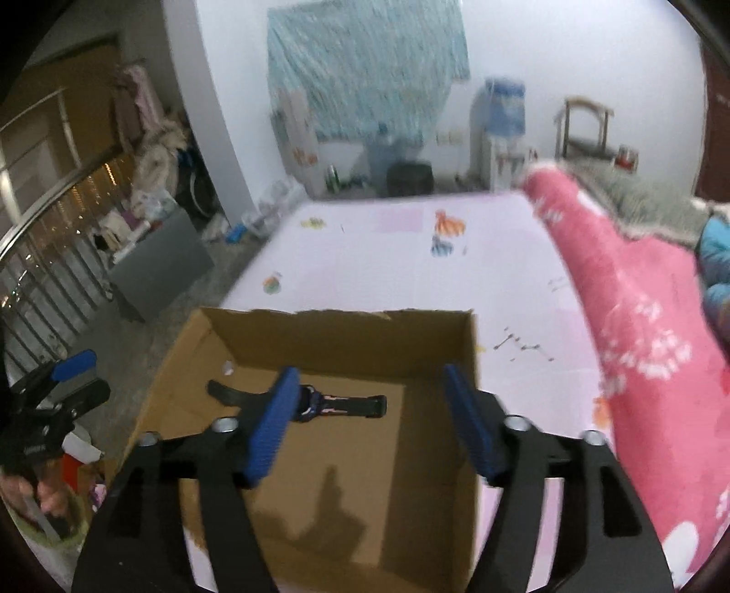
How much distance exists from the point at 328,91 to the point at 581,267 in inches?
70.14

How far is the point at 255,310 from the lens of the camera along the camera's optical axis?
0.266 metres

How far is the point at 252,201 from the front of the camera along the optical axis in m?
1.510

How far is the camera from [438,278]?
1.324 ft

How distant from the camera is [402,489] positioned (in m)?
0.214

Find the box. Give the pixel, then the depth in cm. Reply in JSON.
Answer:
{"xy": [342, 342], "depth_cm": 27.3}

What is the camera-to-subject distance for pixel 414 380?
294mm

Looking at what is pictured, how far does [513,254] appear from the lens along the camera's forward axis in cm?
39.9

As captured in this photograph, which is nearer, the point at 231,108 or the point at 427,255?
the point at 427,255

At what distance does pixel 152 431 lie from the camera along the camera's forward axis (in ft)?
0.620

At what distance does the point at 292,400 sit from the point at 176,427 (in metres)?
0.236

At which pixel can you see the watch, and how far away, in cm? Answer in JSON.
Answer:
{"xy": [329, 403], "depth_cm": 28.4}

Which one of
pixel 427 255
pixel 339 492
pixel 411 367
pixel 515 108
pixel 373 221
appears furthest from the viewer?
pixel 515 108

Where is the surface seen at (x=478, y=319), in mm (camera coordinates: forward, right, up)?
(335, 133, -26)

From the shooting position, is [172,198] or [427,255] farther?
[172,198]

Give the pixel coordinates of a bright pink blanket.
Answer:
(639,329)

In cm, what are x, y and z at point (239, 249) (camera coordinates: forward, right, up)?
(146.7, -76.8, 29.0)

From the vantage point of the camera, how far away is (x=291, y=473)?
0.776 ft

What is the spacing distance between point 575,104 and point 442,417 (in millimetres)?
1966

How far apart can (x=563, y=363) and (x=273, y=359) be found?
341 millimetres
